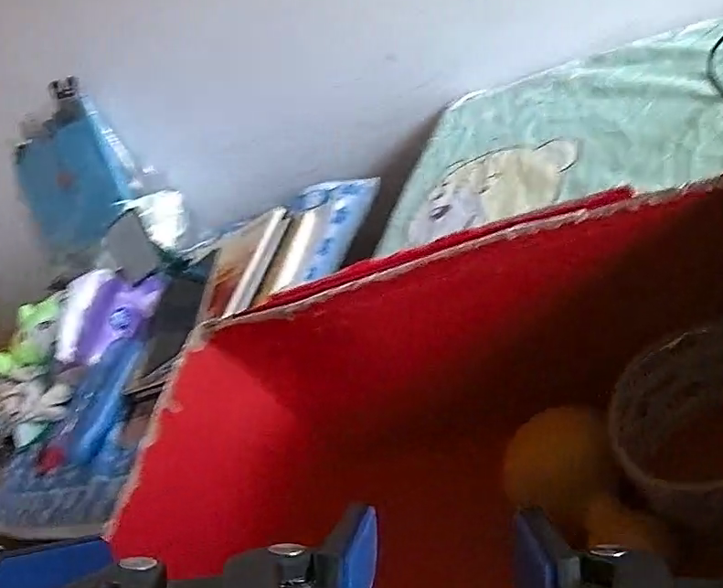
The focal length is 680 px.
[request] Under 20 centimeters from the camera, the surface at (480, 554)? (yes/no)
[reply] No
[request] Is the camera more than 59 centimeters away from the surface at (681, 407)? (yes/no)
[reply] No
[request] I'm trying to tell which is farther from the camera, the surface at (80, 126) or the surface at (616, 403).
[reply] The surface at (80, 126), I'd say.
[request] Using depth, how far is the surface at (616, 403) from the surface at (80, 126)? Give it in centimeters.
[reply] Best guess: 79.3 centimeters.
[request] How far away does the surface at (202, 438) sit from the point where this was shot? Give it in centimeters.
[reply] It's about 33.9 centimeters away.
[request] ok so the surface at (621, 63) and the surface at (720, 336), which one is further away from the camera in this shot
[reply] That would be the surface at (621, 63).
